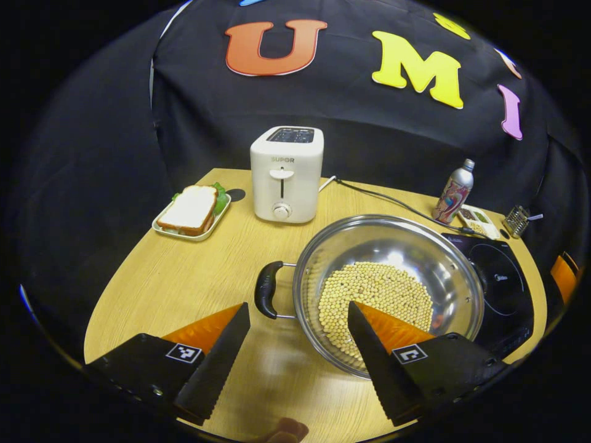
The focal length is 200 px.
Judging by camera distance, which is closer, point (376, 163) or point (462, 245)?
point (462, 245)

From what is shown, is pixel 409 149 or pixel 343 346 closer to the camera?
pixel 343 346

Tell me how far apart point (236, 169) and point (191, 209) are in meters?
0.322

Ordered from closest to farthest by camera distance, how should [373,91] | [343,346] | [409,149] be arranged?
[343,346] < [373,91] < [409,149]

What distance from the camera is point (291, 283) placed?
263 mm

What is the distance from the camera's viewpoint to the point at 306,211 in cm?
34.2

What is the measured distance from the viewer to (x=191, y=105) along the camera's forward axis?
1.524 feet

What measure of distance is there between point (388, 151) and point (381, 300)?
0.500 m

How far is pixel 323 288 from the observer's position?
0.802 ft

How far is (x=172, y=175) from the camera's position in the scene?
0.622 meters

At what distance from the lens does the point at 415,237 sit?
0.858ft

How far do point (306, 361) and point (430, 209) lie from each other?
485 mm

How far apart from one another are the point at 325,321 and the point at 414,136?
24.23 inches

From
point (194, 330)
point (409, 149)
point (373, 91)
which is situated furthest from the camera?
point (409, 149)

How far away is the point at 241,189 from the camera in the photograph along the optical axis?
45.3cm

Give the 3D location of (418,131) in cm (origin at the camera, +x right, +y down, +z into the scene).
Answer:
(38.1, -32.5, 46.6)

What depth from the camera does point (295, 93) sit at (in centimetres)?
45.2

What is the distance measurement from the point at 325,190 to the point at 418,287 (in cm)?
32.7

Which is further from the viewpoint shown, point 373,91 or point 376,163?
point 376,163

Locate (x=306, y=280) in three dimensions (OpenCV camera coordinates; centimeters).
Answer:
(1.2, 7.6, 21.3)

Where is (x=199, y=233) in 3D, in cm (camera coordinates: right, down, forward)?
(-16.3, 2.2, 30.7)

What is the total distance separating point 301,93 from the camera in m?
0.451

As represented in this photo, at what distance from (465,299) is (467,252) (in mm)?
116
